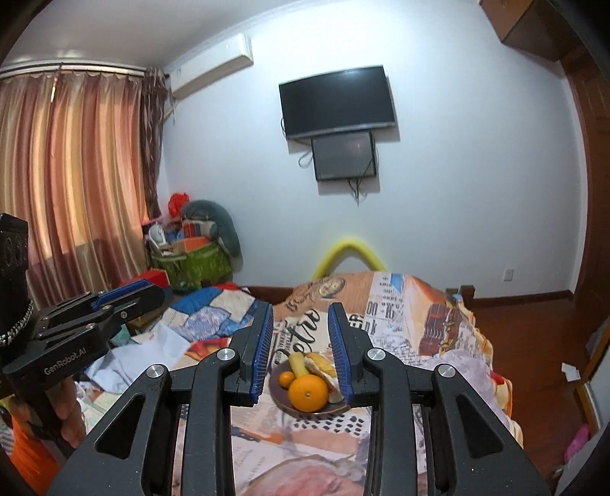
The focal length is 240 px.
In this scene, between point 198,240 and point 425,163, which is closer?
point 425,163

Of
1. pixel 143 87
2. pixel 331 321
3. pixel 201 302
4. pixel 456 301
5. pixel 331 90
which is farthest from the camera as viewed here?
pixel 143 87

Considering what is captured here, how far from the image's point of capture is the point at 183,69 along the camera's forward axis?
145.3cm

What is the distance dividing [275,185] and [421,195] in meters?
1.010

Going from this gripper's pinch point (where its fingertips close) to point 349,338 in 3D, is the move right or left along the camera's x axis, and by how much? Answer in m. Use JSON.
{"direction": "right", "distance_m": 0.019}

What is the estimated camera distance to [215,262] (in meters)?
1.780

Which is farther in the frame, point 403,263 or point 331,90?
point 403,263

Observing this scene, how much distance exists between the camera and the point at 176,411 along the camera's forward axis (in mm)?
61

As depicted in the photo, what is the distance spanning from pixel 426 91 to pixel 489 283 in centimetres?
140.0

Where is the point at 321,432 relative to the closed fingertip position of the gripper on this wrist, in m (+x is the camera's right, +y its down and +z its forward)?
(0.036, 0.254, 0.172)

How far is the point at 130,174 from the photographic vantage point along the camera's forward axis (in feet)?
5.162

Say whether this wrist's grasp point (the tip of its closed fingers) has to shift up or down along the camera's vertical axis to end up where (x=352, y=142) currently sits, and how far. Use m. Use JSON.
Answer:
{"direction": "up", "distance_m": 0.719}

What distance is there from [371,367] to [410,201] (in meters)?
1.514

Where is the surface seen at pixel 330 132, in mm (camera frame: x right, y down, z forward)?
(203, -764, 1344)

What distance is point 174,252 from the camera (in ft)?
5.348

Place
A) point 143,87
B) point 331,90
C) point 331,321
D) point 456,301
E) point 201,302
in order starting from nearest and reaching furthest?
1. point 331,321
2. point 456,301
3. point 201,302
4. point 331,90
5. point 143,87

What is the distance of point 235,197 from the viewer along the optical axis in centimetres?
179.8

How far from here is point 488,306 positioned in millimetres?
1328

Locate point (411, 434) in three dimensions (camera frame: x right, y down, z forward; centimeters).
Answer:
(2.9, 4.7, 4.2)

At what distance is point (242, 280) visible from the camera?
202.2 cm

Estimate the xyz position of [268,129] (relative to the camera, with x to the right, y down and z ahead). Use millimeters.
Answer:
(-218, -900, 1543)

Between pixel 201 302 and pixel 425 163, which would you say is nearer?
pixel 201 302

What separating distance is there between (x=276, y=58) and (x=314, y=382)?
6.446 feet

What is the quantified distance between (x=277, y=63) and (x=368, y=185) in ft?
3.806

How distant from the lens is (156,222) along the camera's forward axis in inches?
72.15

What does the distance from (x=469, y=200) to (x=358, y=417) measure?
1.488 meters

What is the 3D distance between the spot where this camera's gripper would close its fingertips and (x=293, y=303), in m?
0.699
